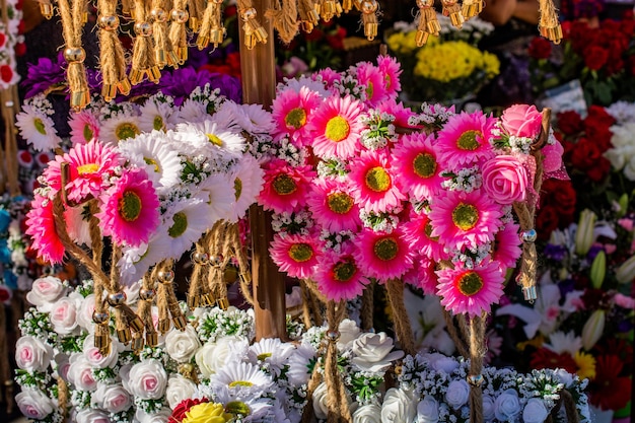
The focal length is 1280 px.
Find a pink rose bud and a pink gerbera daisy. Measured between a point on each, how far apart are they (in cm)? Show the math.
Pink rose bud: at (505, 179), depth: about 102.7 cm
Pink gerbera daisy: at (130, 209), depth: about 98.6 cm
Offset in the image plane: about 29.5 cm
Depth offset = 102.7 - 98.6 = 4.1 cm
Total distance = sqrt(offset in the image plane^2 + depth offset^2) = sqrt(29.5^2 + 4.1^2) = 29.8 cm
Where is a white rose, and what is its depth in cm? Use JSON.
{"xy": [374, 352], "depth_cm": 114.9}
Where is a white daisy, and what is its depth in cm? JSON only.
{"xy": [154, 158], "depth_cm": 104.5}
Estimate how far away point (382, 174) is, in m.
1.09
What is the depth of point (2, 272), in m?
1.76
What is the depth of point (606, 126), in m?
1.76
